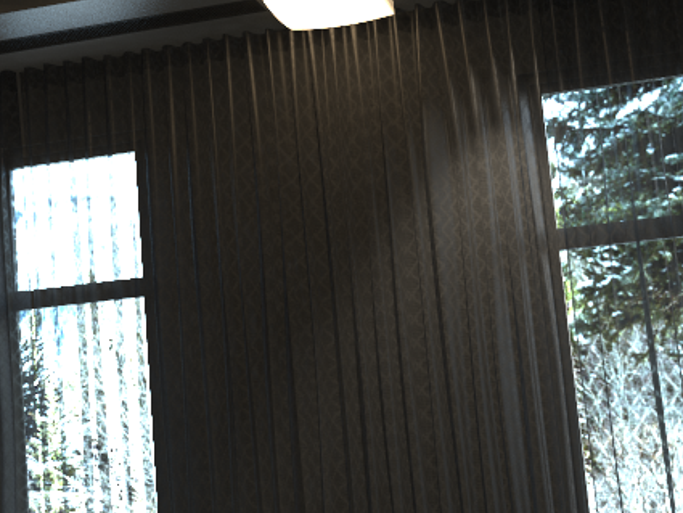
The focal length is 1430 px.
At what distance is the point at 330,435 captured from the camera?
6.56 meters

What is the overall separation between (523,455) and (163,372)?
1709mm

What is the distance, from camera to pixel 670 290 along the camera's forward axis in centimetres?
639

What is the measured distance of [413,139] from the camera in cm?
662

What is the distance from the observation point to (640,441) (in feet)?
20.8

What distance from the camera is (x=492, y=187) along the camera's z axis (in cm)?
656

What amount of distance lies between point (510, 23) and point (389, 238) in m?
1.13

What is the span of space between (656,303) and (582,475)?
80cm

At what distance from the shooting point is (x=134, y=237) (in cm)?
686

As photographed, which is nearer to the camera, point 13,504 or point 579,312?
point 579,312

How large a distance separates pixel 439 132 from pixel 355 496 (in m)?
1.70

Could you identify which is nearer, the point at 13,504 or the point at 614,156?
the point at 614,156

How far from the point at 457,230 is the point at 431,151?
383 mm

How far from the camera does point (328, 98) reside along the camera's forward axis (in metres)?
6.81

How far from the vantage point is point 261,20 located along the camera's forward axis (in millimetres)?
6813

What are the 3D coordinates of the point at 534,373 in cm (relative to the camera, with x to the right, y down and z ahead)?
(85, 52, 642)

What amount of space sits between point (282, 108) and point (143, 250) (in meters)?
0.96

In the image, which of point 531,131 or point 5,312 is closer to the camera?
point 531,131

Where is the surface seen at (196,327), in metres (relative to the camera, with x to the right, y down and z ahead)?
(-0.70, 0.34, 6.85)

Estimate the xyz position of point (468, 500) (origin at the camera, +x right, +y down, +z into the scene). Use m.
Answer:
(0.56, 1.07, 6.36)

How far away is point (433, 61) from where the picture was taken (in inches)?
263
